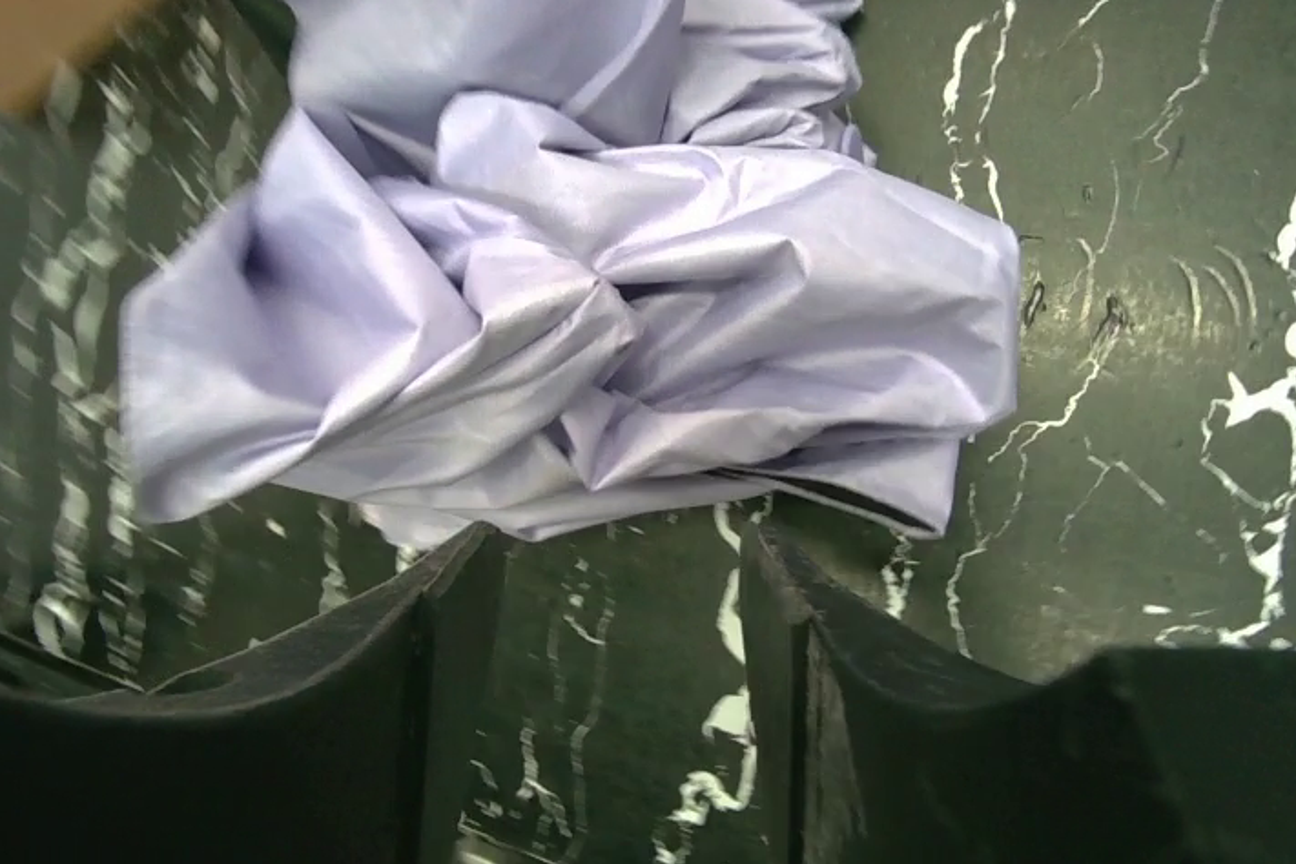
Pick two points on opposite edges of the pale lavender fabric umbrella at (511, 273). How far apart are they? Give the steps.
True size ≈ 16.4 cm
Endpoints: (157, 273), (1016, 273)
Size in the image = 1016 - 157 = 859 px
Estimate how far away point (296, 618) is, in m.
0.340
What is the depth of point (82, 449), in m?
0.384
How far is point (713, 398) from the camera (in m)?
0.166
